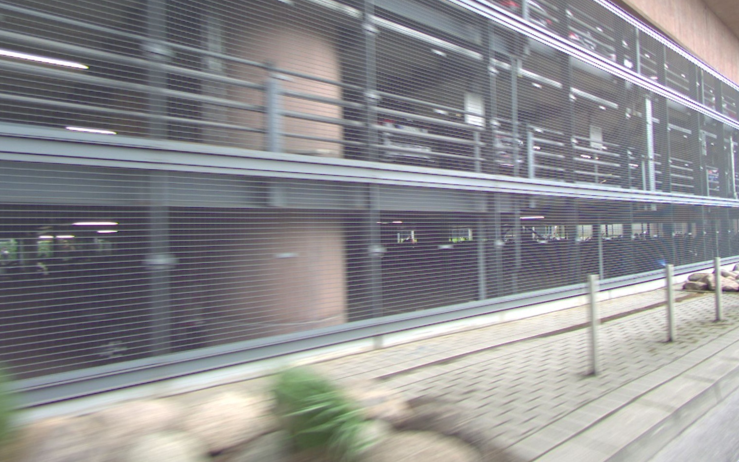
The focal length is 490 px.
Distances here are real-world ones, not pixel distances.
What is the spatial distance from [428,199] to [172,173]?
3.52m

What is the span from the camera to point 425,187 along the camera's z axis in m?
6.93

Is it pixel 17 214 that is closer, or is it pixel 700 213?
pixel 17 214

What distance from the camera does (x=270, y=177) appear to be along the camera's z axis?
5105 mm

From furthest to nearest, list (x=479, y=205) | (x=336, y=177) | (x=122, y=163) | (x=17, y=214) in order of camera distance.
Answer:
(x=479, y=205) → (x=336, y=177) → (x=122, y=163) → (x=17, y=214)

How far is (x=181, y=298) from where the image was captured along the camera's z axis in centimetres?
811

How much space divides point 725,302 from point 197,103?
924 centimetres

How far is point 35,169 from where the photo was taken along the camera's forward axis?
3.69 m

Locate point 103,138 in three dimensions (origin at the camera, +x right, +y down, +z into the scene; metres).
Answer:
(-2.16, -0.72, 3.90)

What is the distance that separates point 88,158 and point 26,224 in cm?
65

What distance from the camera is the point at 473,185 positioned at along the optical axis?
6.99m

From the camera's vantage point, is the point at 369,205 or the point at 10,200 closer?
the point at 10,200

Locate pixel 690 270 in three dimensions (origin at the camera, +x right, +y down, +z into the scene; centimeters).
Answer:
(846, 101, 1293)

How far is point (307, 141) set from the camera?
620 cm

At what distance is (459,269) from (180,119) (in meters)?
4.00

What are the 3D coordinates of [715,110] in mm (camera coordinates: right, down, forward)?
(10381, -3491, 14627)

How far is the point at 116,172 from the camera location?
432 centimetres

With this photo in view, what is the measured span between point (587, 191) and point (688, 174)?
19.4 ft

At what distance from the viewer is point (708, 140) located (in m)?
14.2

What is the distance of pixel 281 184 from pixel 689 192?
472 inches

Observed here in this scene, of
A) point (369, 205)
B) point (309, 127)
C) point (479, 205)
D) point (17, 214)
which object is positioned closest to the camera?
point (17, 214)

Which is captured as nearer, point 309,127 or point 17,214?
point 17,214

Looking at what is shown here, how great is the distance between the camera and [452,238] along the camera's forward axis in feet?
22.3
